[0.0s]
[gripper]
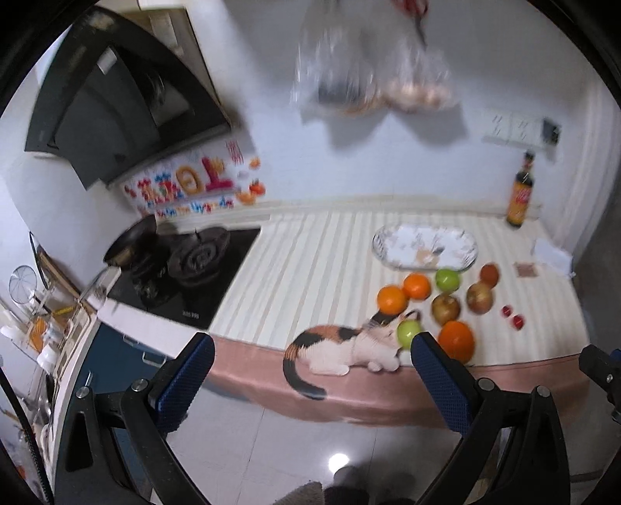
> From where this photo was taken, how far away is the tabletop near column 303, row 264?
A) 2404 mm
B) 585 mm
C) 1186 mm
B) 585 mm
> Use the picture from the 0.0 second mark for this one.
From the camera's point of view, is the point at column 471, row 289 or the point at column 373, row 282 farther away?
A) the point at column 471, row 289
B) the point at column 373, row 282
B) the point at column 373, row 282
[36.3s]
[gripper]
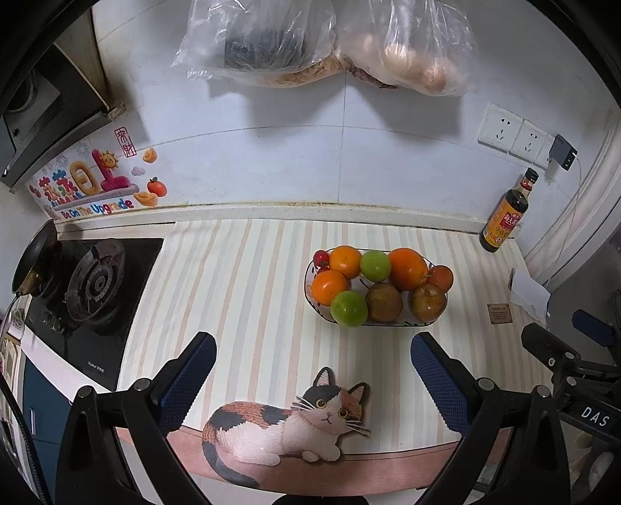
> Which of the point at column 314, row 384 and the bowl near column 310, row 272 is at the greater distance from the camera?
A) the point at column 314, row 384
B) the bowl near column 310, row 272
B) the bowl near column 310, row 272
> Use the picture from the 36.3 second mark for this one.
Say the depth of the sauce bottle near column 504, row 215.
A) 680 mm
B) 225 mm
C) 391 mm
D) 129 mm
C) 391 mm
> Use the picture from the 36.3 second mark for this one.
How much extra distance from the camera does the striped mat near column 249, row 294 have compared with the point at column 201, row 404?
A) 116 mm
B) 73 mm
A) 116 mm
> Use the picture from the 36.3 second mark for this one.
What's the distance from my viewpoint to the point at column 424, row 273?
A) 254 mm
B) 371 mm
B) 371 mm
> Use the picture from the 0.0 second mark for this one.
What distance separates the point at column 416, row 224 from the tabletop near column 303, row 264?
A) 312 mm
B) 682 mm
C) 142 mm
A) 312 mm
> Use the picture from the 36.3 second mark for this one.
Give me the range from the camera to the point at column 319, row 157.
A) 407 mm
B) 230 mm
A) 407 mm
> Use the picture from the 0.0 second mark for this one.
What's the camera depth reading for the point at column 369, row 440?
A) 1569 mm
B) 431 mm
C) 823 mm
C) 823 mm
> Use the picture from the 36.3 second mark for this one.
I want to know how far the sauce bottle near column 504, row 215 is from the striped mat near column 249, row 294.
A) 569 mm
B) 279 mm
A) 569 mm
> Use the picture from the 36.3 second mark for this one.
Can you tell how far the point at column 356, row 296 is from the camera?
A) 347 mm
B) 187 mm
A) 347 mm
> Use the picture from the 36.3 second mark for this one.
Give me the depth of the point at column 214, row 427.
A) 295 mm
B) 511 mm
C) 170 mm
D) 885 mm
A) 295 mm
